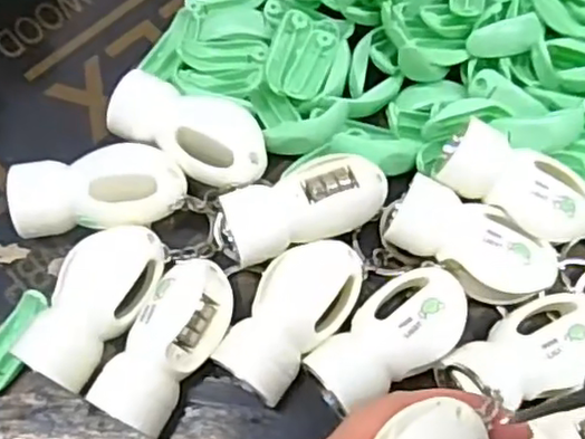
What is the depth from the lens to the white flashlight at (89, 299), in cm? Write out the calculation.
Edge pixels: (145, 227), (48, 379)
Physical span across the line of sight: about 7.0 cm
Span in the image = sqrt((145 - 48)^2 + (379 - 227)^2) = 180 px
Focal length: about 720 px
Distance from the camera = focal length * physical span / span in the image = 720 * 7.0 / 180 = 28.0 cm
